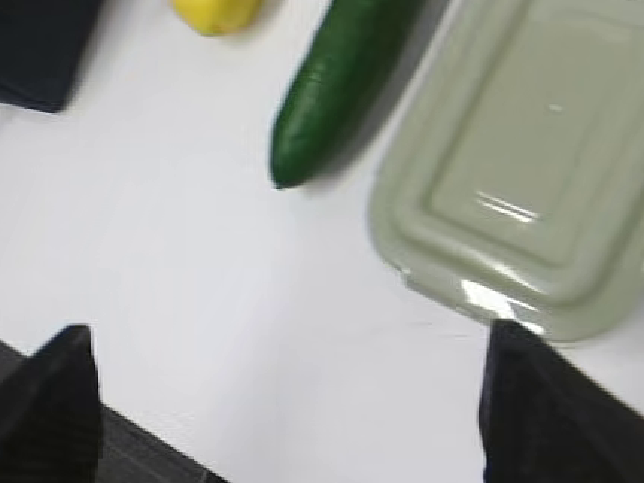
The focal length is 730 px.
Question: Estimate the distance that separates the point at x=233, y=431 and the spot at x=565, y=111. Give it in centimeters. Just the number.
Answer: 21.0

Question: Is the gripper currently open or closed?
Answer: The gripper is open.

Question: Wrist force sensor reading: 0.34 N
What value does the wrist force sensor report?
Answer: The wrist force sensor reports 0.34 N.

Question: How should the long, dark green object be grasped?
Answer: Gently, across its narrow width.

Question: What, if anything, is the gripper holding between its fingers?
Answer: Nothing.

